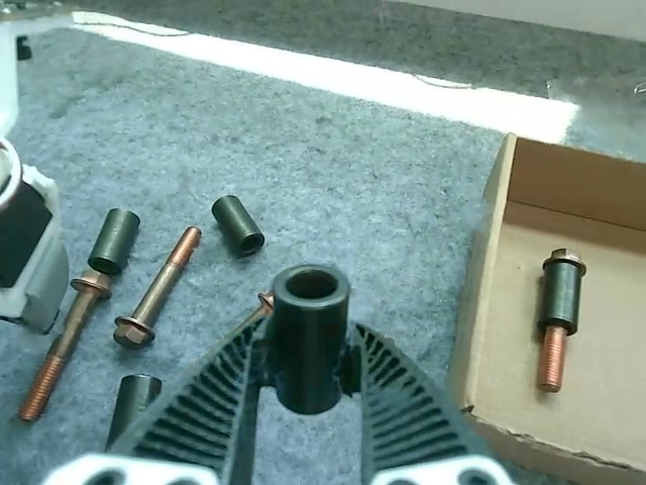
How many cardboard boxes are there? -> There is one cardboard box.
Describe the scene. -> A gripper holds a dark cylindrical sleeve above a grey, carpet-like surface scattered with copper-coloured bolts and more dark sleeves. On the right, an open cardboard box contains a bolt with a sleeve fitted on it. Part of a white device is visible at the left edge, and a bright strip of light crosses the background.
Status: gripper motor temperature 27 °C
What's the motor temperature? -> The gripper motor temperature is 27 °C.
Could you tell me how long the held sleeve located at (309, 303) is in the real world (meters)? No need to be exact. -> Looks like 0.04 m.
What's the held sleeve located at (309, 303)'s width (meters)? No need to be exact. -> Probably around 0.02 m.
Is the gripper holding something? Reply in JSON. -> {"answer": "yes"}
